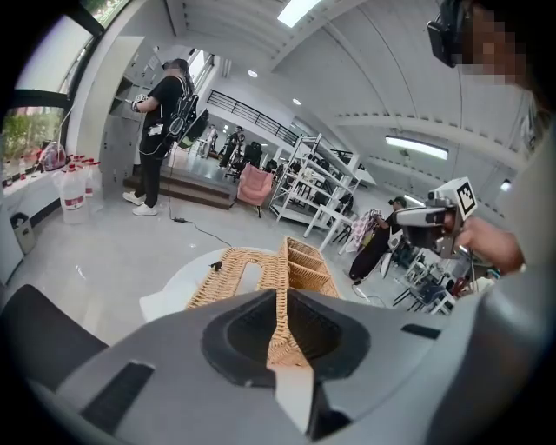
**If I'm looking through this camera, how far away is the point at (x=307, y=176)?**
The camera is 2.791 m from the point at (x=307, y=176).

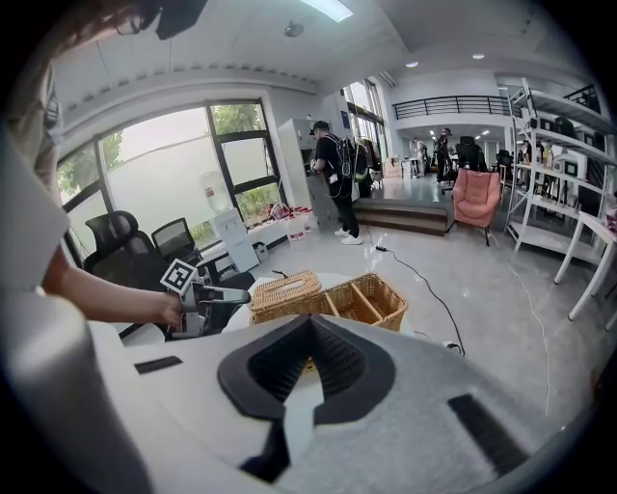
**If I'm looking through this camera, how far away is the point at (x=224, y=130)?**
The camera is 1.719 m from the point at (x=224, y=130).

